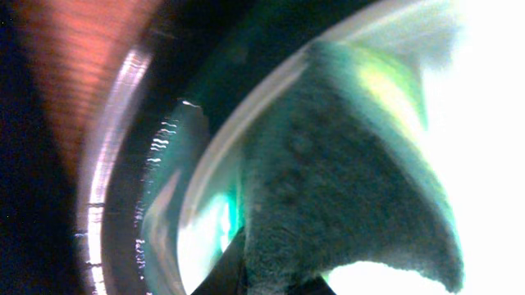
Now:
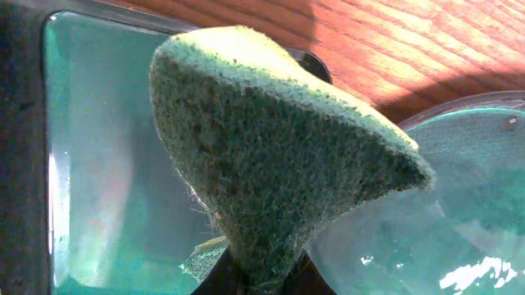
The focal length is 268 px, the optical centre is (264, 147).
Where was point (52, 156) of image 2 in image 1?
out of view
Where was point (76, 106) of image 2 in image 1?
out of view
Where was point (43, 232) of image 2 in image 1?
out of view
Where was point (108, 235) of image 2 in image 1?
out of view
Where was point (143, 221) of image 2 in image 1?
out of view
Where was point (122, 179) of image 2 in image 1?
out of view
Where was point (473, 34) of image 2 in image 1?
out of view
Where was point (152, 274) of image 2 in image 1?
out of view
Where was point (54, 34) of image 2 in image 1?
out of view
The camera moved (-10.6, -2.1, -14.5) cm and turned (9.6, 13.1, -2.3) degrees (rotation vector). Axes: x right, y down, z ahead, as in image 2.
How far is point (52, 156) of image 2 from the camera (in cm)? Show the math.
In image 1: out of view, so can't triangulate
Estimated depth ≈ 18.9 cm
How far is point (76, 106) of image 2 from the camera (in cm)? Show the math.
In image 1: out of view, so can't triangulate
Estimated depth ≈ 18.1 cm
